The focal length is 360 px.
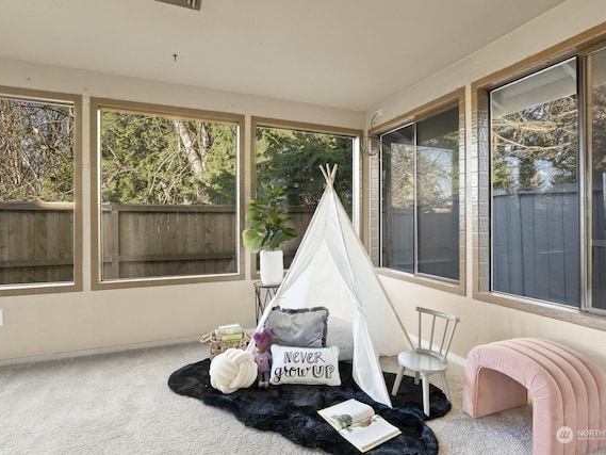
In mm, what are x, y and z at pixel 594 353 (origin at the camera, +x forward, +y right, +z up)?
(2057, 1661, -716)

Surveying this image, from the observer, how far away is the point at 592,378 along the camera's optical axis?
1844 millimetres

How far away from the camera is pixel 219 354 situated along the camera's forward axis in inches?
108

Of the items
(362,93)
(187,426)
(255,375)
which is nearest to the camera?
(187,426)

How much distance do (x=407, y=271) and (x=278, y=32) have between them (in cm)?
252

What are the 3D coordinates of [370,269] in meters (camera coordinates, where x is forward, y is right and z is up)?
(2.92, 0.55, -0.34)

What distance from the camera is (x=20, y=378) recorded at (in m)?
2.68

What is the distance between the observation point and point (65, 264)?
314cm

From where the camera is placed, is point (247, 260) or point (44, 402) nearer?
point (44, 402)

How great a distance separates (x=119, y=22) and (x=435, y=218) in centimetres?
292

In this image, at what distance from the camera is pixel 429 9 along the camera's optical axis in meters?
2.21

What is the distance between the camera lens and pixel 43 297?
3.01 meters

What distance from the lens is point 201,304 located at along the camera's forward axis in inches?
139

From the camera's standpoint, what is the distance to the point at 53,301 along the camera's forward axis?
9.97 ft

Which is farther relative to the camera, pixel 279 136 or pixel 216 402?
pixel 279 136

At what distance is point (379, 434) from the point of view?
76.0 inches

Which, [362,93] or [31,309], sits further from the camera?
[362,93]

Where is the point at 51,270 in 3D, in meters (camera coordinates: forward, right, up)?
(3.11, -2.20, -0.37)

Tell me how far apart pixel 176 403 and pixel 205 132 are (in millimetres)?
2474

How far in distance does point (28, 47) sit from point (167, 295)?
227 cm

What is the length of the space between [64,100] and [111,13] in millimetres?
1193

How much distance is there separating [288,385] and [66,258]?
2.24 metres

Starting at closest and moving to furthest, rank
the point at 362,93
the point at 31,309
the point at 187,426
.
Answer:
the point at 187,426
the point at 31,309
the point at 362,93
